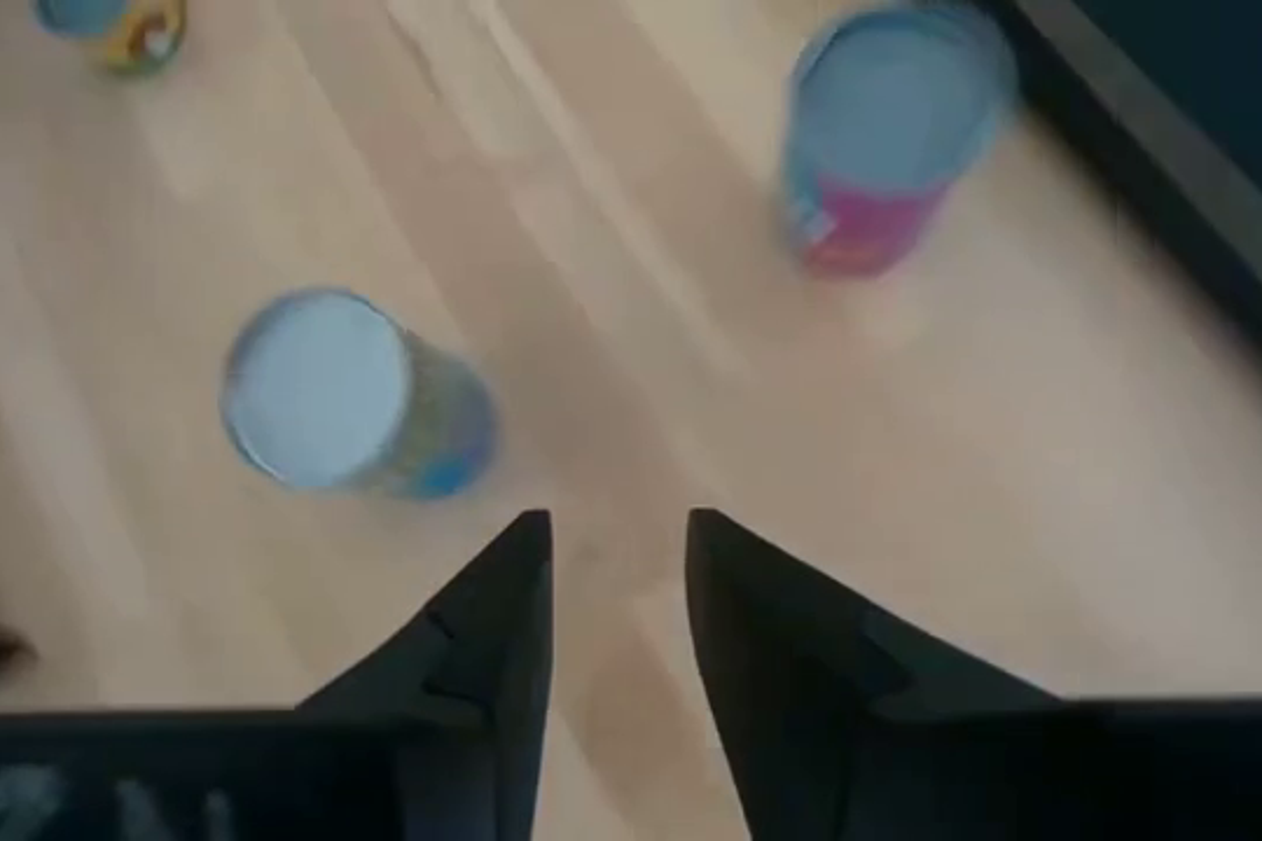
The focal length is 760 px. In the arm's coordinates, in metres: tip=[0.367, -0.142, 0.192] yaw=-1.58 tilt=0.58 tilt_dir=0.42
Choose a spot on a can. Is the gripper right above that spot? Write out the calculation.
Can: pixel (356, 407)
Spot straight below the gripper: (713, 540)
Offset right in the image ~ -0.103 m
Offset up in the image ~ 0.040 m
Image right, in the arm's axes = (cos(yaw), sin(yaw)) = (cos(-1.58), sin(-1.58)) = (-0.009, -1.000)
Image up, in the arm's axes = (-sin(yaw), cos(yaw)) = (1.000, -0.009)
Move = offset right * image right + offset up * image up = -0.103 * (-0.009, -1.000) + 0.040 * (1.000, -0.009) = (0.041, 0.103) m
Goal = tip + move = (0.367, -0.142) + (0.041, 0.103) = (0.408, -0.039) m
Length of the move = sqrt(0.041**2 + 0.103**2) = 0.111 m
Lined up (within 0.02 m)? 0.111 >= 0.02, so no
